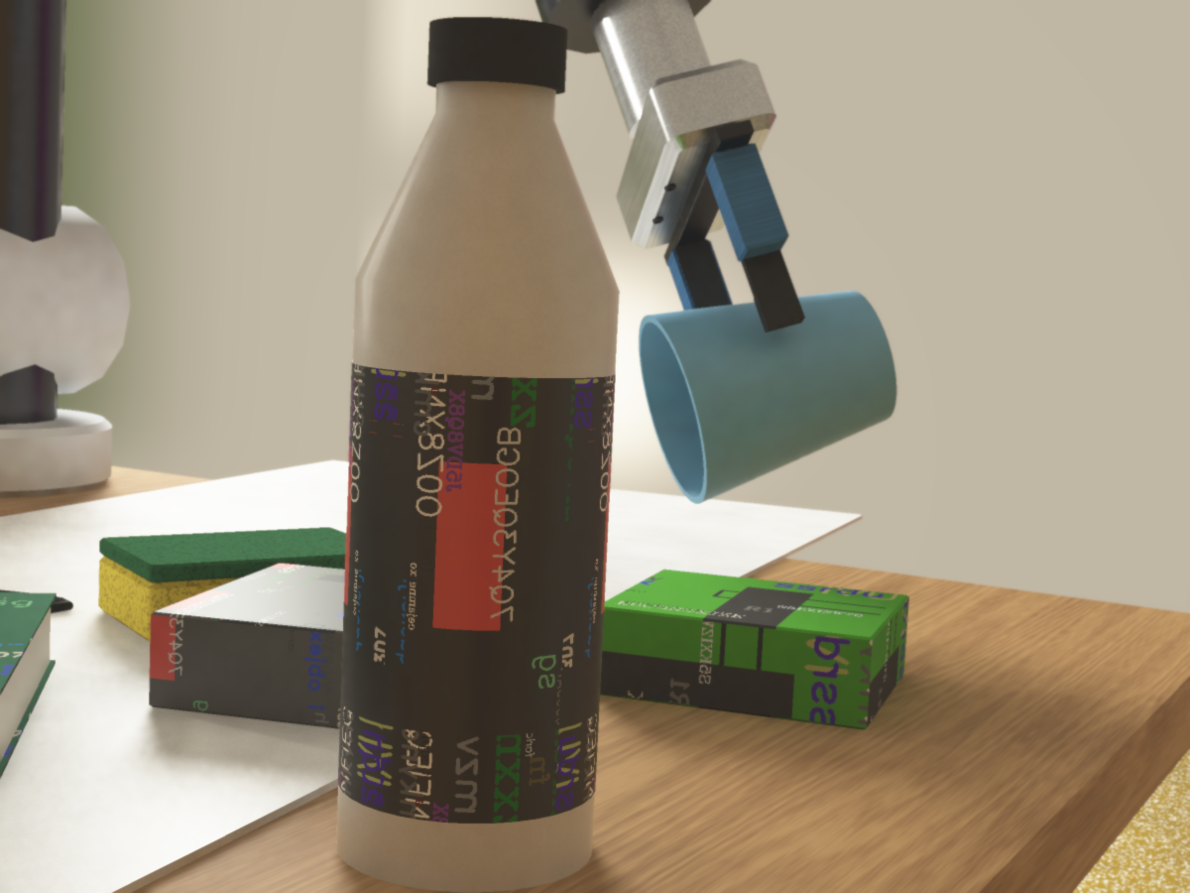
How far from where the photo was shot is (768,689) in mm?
508

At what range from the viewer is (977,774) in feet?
1.514

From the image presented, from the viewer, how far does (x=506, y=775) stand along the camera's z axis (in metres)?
0.356

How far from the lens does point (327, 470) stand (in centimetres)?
101.6

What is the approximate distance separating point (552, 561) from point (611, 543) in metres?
0.447

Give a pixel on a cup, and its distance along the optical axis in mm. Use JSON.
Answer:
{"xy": [761, 387], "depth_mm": 661}

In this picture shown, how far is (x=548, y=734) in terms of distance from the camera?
0.360 m

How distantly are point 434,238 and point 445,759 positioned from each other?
10.9 centimetres

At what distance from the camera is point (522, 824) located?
35.9cm

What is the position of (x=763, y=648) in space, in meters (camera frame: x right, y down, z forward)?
(0.050, 0.061, 0.508)

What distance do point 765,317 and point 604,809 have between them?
28.5cm

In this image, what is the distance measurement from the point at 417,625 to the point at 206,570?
22.7 centimetres

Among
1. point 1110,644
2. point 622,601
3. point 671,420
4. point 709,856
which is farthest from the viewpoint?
point 671,420

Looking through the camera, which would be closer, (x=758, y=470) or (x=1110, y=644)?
(x=1110, y=644)

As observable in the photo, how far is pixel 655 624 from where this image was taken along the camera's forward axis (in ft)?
1.700

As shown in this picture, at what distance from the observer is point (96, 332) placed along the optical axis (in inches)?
36.21

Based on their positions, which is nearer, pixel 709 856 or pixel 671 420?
pixel 709 856

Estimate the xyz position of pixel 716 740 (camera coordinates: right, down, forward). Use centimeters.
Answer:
(3.5, 8.4, 48.2)
